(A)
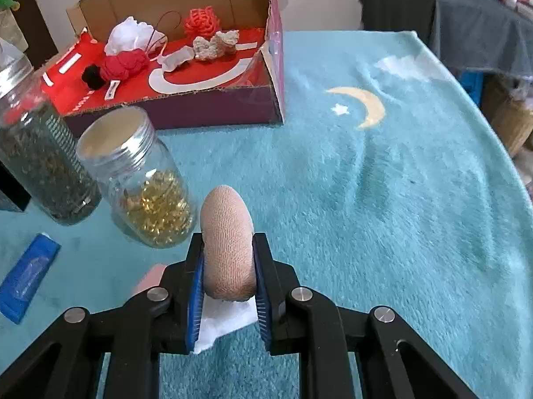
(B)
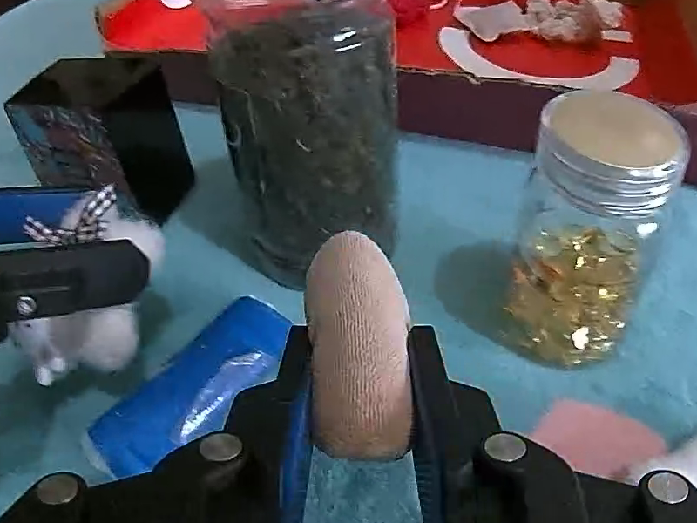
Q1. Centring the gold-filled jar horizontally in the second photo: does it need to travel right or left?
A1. left

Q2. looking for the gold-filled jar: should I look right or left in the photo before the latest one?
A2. left

